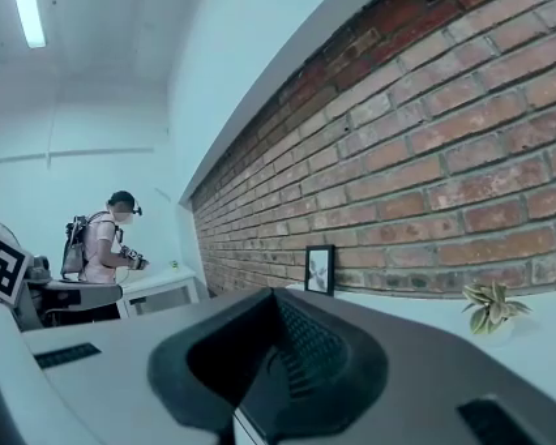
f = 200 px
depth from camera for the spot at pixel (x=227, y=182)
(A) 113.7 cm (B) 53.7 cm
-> (A) 113.7 cm
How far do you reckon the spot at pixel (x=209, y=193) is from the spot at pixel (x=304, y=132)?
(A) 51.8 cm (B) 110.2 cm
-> (B) 110.2 cm
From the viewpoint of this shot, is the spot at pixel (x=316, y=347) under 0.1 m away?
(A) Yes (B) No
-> (A) Yes
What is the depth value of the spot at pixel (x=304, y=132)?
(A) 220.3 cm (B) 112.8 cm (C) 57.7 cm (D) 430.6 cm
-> (C) 57.7 cm
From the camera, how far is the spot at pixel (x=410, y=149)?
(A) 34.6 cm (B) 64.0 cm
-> (A) 34.6 cm
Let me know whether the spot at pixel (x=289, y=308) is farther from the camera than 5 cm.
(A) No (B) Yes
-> (B) Yes
